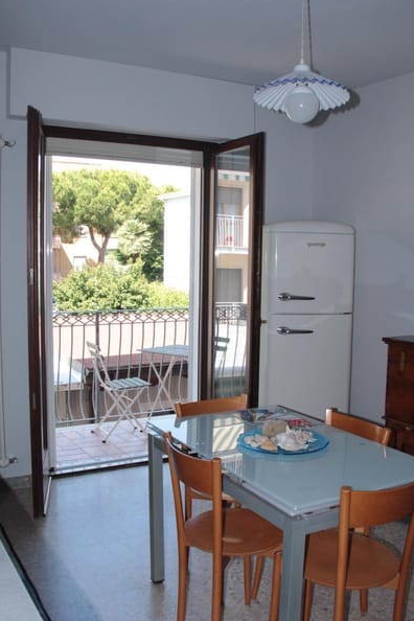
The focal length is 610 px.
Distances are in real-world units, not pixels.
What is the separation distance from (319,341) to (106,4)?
2466mm

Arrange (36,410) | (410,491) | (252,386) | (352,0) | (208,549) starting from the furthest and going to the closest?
(252,386) → (36,410) → (352,0) → (208,549) → (410,491)

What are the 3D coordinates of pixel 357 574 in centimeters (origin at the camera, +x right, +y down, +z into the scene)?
(51, 89, 203)

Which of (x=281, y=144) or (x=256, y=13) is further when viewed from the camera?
(x=281, y=144)

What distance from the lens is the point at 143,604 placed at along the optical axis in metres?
2.59

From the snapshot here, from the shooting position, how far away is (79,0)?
284cm

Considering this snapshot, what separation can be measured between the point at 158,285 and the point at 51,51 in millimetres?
6483

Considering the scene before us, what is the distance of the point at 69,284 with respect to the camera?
373 inches

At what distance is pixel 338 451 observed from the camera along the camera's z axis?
2.33 m

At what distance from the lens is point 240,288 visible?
4.38m

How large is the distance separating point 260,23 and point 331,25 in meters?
0.36

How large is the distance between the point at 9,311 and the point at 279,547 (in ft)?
7.76

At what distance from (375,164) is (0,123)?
2466 mm

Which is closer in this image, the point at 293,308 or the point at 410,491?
the point at 410,491

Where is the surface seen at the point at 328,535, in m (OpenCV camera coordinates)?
(0.47, 0.88, 2.35)

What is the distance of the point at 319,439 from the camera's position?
2.41 meters

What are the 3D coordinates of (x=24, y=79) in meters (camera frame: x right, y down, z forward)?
(-1.07, -1.35, 3.62)

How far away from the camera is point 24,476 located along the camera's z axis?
3925mm

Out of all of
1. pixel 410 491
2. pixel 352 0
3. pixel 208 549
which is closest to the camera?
pixel 410 491

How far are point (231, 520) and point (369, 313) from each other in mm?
2292

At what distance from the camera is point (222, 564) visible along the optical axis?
2.17 m

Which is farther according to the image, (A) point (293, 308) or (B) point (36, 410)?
(A) point (293, 308)

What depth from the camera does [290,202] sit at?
15.4 ft
